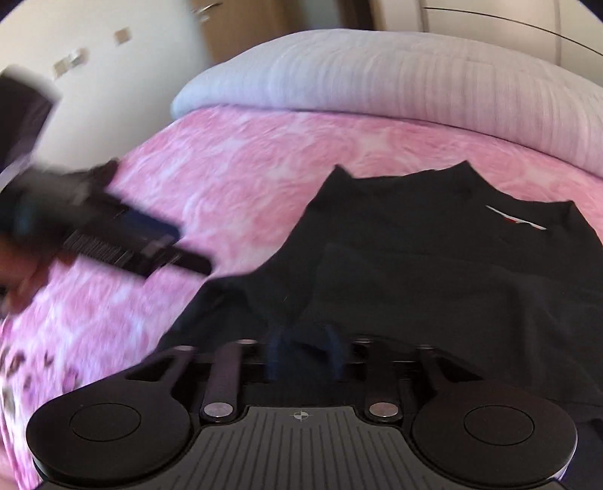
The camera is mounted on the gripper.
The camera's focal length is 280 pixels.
The camera's distance to the spot at 447,190 comes out to 27.1 cm.
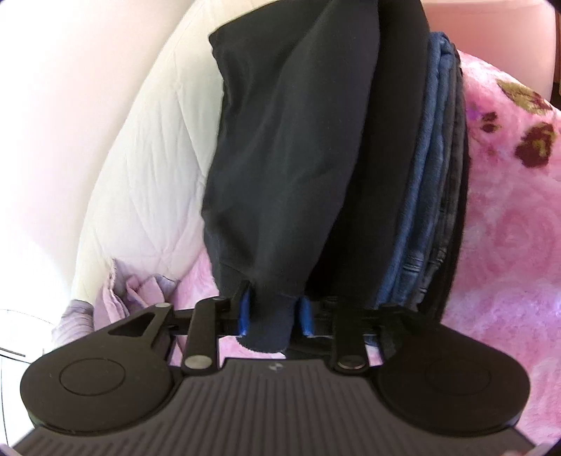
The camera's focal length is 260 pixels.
The camera's distance to the spot at 496,260 comes out to 17.6 cm.
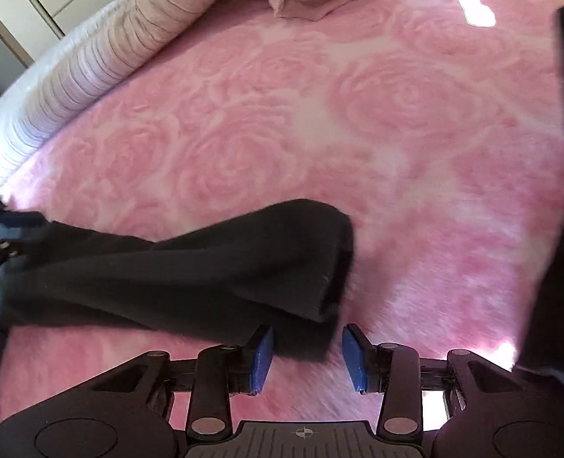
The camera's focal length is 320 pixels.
The camera's distance to the spot at 366,137 comes out to 22.7 cm.
